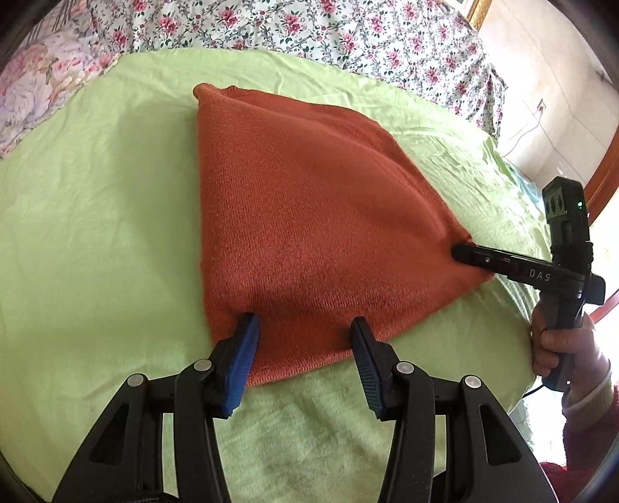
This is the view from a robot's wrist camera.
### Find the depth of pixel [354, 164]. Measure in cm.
18.8 centimeters.

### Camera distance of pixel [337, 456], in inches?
3.7 inches.

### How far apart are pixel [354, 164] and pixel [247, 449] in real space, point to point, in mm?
212 millimeters.

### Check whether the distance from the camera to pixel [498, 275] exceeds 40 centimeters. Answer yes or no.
No.

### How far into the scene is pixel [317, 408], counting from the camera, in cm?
10.8 centimeters.

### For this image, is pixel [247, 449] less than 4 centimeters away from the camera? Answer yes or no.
No.

